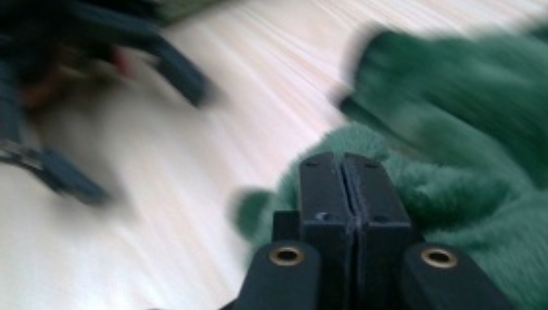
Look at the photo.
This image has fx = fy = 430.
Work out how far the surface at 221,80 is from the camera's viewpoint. 28.4 cm
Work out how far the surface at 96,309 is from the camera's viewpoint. 19.3 cm
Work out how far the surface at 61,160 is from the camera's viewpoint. 21.4 cm
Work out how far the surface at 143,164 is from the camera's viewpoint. 24.7 cm
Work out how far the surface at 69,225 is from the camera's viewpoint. 22.8 cm
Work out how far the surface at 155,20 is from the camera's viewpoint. 26.0 cm
